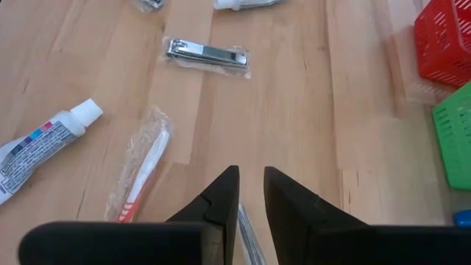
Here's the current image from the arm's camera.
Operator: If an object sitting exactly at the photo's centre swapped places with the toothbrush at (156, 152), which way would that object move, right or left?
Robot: left
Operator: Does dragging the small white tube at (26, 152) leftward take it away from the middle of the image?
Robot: yes
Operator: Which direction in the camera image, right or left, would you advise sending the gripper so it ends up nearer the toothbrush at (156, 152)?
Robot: left
